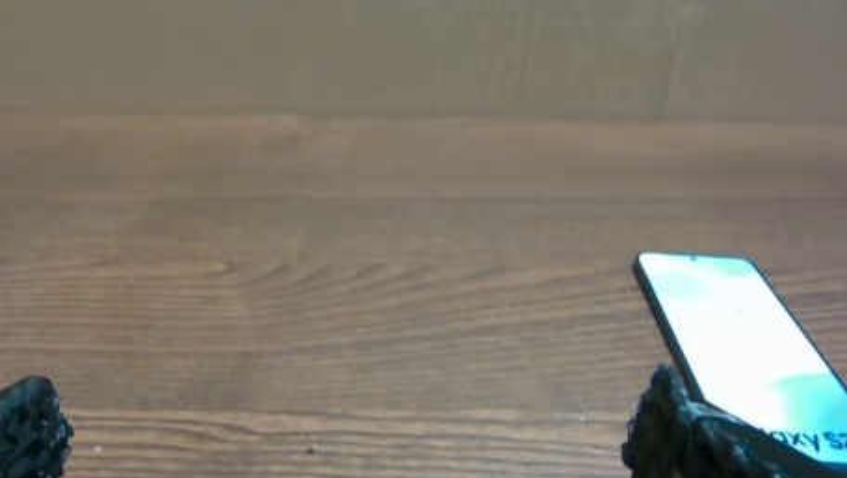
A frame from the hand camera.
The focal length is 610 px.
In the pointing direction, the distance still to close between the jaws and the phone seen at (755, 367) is 174 millimetres.
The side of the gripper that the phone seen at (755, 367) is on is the right.
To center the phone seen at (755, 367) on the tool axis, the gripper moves 210 millimetres right and 147 millimetres down.
